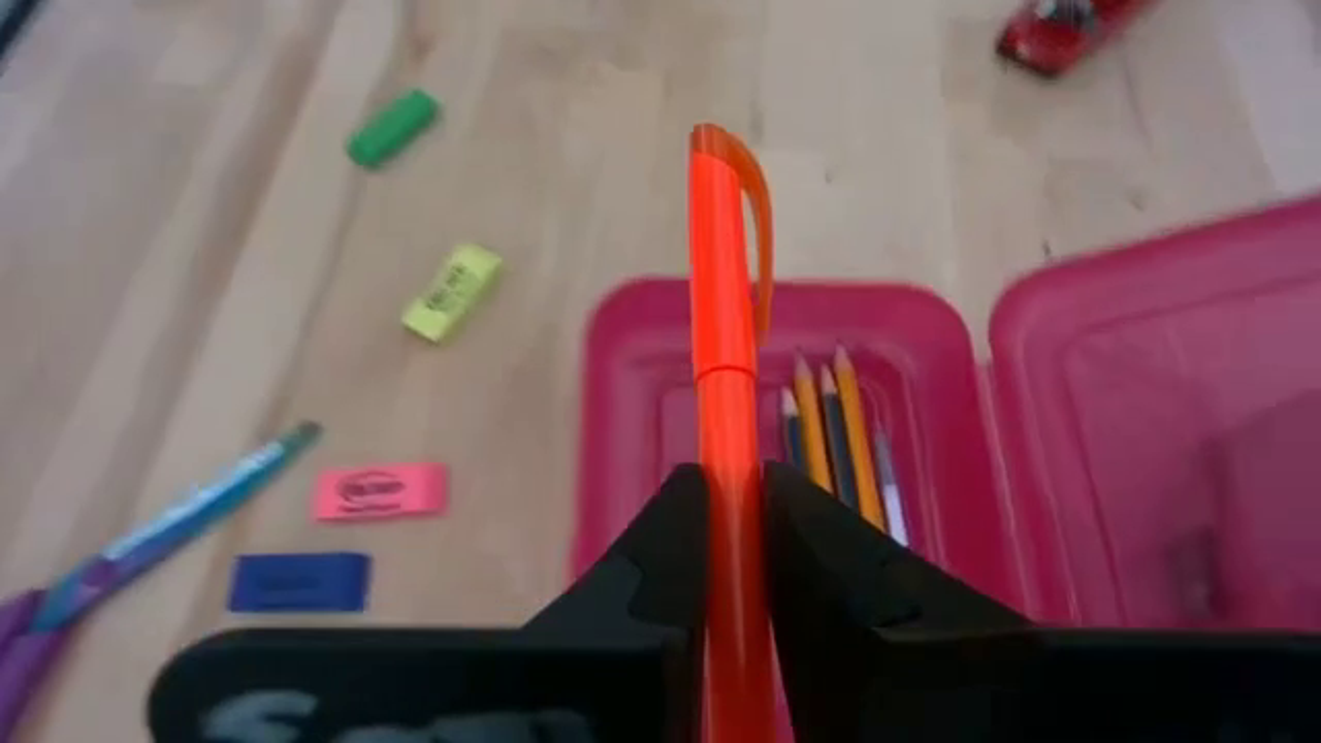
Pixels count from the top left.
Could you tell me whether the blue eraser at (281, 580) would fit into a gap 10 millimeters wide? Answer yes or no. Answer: no
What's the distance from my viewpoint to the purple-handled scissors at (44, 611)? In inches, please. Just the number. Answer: 9.7
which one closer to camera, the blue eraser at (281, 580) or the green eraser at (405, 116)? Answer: blue eraser
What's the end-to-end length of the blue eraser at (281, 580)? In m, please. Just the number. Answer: 0.050
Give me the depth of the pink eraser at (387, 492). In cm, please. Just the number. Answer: 25.7
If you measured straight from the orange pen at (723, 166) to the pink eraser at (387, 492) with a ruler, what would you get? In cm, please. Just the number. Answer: 19.0
